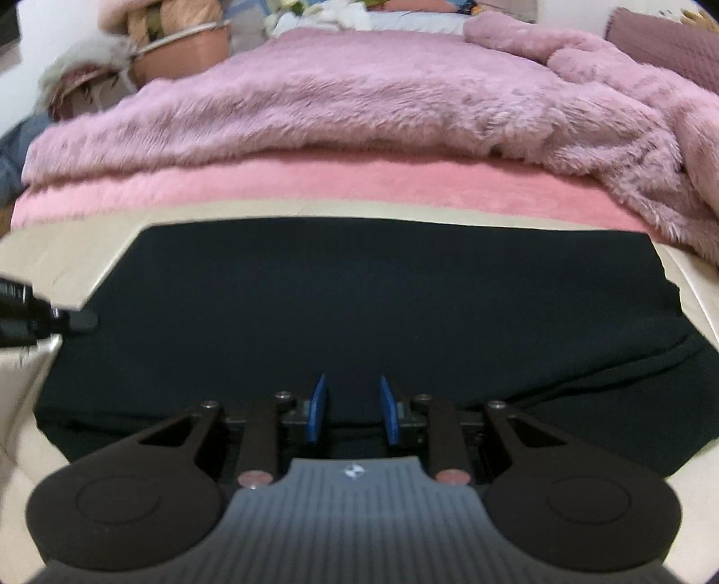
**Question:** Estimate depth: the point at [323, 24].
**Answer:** Looks like 146.2 centimetres.

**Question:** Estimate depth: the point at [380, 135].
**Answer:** Looks like 32.4 centimetres.

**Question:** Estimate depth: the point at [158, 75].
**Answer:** Looks like 135.0 centimetres.

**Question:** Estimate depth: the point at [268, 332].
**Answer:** Looks like 18.0 centimetres.

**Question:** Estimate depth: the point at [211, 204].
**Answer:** Looks like 33.9 centimetres.

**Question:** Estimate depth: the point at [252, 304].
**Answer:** Looks like 21.3 centimetres.

